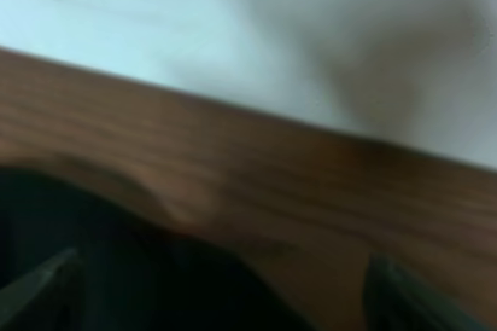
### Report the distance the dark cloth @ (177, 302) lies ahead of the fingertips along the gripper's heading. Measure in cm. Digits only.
4.9

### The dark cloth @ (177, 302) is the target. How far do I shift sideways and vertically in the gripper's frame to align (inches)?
0.8 left and 2.3 down

